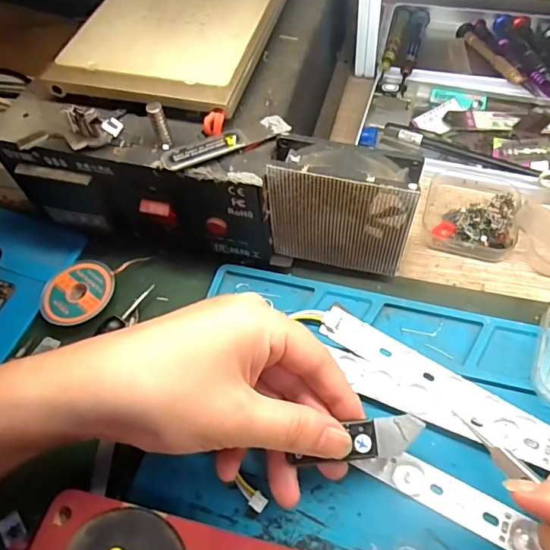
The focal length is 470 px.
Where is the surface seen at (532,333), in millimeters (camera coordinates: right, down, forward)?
(150, 34, 267)

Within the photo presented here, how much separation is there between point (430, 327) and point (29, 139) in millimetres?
253

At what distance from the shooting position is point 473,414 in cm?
24.6

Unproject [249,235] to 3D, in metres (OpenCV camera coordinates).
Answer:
(-0.015, -0.024, 0.285)

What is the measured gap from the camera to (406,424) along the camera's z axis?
23.5 cm

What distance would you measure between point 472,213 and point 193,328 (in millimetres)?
204

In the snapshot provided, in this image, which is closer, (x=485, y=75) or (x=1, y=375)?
(x=1, y=375)

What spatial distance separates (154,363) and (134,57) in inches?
7.18

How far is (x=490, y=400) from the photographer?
25.0cm

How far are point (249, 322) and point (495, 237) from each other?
18.7 centimetres

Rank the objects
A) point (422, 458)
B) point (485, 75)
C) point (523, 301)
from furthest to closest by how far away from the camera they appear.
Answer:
point (485, 75) → point (523, 301) → point (422, 458)

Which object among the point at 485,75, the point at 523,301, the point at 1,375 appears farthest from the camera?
the point at 485,75

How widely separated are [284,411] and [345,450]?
3.8 centimetres

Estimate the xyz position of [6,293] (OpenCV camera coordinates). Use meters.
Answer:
(-0.171, 0.011, 0.314)

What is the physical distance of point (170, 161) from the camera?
0.810ft

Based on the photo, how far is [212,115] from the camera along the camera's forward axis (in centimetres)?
25.4

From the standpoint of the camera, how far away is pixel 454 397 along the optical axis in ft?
0.827

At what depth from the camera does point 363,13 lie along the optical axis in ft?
1.162

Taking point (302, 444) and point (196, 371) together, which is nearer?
point (196, 371)

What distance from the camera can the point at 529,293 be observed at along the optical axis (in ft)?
0.956

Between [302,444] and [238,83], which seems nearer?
[302,444]

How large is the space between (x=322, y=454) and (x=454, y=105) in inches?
11.50

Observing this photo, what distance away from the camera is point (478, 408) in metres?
0.248
